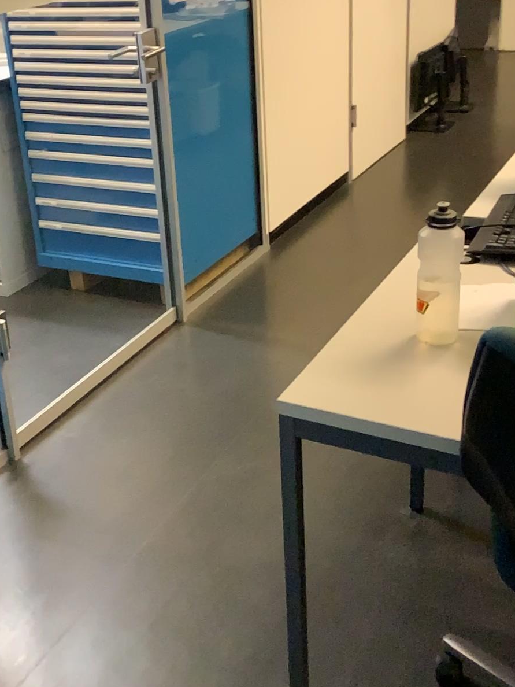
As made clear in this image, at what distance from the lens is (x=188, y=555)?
2.31m

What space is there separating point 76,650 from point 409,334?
101cm

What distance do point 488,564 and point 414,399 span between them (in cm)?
86

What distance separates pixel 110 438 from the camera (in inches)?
111

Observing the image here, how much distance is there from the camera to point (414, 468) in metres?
2.30

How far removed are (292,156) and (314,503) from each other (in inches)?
89.2

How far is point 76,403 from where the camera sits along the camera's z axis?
3.00 meters

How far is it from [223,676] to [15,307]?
7.07ft

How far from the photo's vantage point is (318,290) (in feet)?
12.3

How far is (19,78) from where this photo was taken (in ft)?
11.6

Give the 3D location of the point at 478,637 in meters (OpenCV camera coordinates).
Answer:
(0.46, 0.61, 1.99)

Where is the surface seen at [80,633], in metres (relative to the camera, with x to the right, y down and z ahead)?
(-0.40, 0.64, 2.07)

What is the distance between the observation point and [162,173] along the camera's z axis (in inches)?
131

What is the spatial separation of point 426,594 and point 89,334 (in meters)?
1.78

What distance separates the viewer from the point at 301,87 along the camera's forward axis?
14.0 ft

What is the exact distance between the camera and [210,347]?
11.0ft

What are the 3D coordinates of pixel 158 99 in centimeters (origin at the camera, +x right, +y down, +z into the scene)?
(-35, -86, 318)
